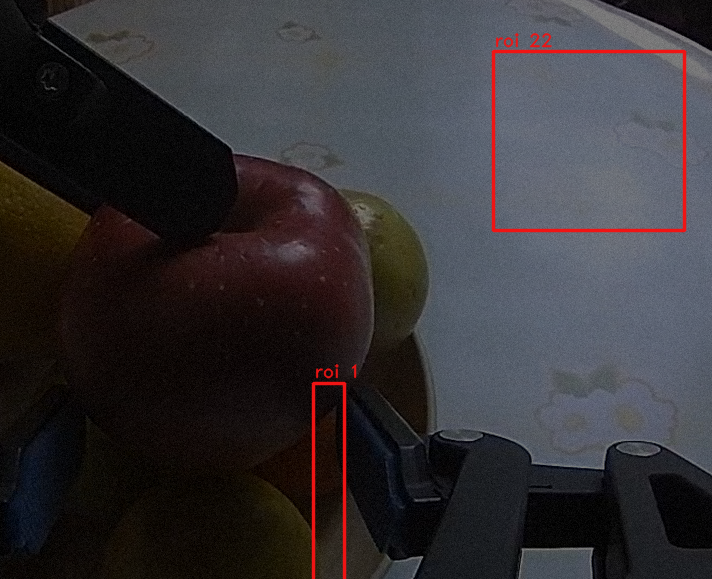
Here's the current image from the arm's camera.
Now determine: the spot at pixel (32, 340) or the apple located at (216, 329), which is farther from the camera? the spot at pixel (32, 340)
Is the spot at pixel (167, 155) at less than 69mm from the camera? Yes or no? no
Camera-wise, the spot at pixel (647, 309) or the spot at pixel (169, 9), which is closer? the spot at pixel (647, 309)
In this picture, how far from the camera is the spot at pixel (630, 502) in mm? about 81mm
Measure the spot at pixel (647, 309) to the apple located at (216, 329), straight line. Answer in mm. about 203mm
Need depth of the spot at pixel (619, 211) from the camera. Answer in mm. about 314mm
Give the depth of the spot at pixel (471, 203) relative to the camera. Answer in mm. about 315mm
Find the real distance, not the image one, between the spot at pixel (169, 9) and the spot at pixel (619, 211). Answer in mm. about 274mm
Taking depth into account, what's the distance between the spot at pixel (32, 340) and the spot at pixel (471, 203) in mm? about 184mm
